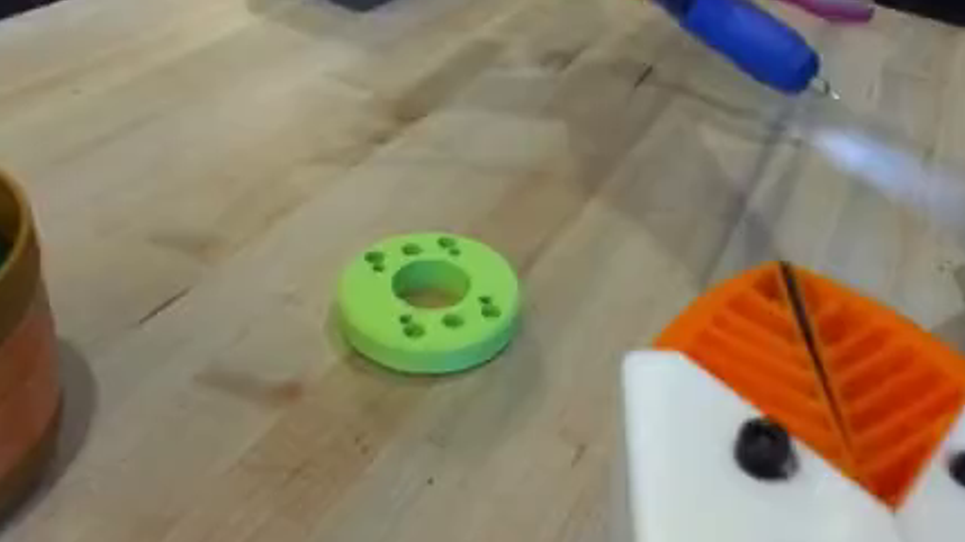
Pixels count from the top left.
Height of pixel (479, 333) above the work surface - 1.9 cm.
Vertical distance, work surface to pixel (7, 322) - 8.5 cm.
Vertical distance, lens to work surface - 28.4 cm.
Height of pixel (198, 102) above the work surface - 0.0 cm.
